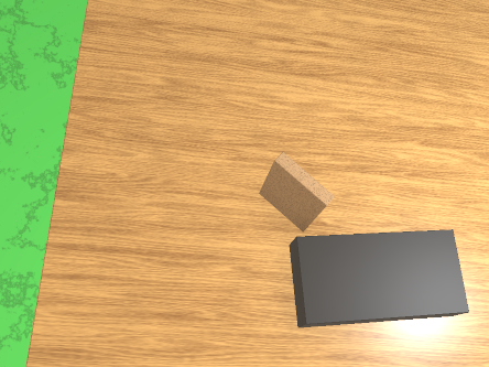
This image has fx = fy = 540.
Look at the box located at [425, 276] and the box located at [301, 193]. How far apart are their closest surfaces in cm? 2.0
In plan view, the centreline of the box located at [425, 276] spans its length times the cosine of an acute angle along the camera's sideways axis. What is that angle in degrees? 4
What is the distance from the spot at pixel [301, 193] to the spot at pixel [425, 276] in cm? 24.1
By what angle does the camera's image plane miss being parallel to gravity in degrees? 68
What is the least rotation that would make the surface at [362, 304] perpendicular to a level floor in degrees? 90
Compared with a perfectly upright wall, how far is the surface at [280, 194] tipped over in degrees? 0
